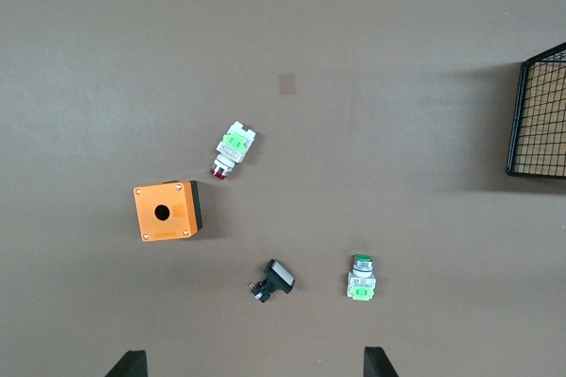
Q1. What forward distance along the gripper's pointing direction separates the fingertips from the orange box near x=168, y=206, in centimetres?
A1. around 34.6cm

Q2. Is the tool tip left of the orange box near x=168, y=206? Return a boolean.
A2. false

